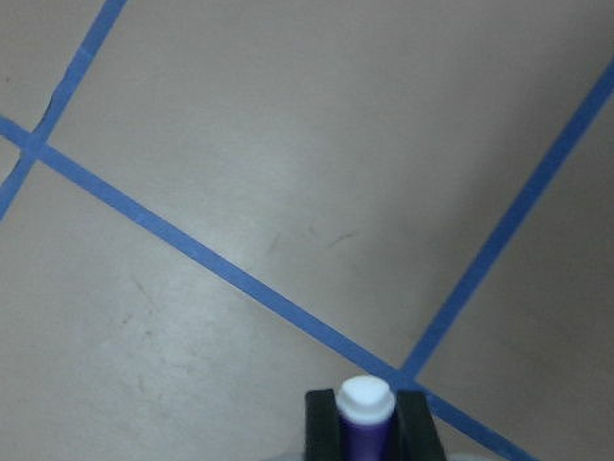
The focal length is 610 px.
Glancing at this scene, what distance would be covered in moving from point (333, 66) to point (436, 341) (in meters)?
0.157

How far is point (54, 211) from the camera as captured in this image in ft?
1.118

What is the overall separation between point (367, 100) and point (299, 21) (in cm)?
5.4

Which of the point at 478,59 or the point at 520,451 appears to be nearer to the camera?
the point at 478,59

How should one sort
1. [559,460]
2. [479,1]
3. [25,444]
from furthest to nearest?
[25,444], [559,460], [479,1]

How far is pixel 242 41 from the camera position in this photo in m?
0.318

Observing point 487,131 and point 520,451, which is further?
point 520,451

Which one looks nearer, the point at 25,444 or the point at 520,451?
the point at 520,451

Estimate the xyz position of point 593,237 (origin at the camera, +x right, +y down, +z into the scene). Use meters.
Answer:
(0.149, 0.004, 0.313)

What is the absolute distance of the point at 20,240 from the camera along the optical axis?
345 mm

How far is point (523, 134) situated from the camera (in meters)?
0.310

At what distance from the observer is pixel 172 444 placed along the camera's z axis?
13.81 inches

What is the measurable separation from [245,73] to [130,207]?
0.097 m

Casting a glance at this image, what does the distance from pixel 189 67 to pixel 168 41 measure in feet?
0.058

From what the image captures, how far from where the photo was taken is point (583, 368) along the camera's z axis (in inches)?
12.72

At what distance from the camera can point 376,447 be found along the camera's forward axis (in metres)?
0.135

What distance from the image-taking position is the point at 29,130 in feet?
1.102

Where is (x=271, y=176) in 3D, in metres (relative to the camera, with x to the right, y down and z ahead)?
(-0.019, -0.029, 0.326)

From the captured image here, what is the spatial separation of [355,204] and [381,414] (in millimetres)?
189

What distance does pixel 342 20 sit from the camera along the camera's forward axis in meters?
0.312

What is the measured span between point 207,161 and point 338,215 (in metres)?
0.077

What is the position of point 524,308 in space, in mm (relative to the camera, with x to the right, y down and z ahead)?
(115, 41, 322)

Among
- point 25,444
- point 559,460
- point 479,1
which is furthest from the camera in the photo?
point 25,444
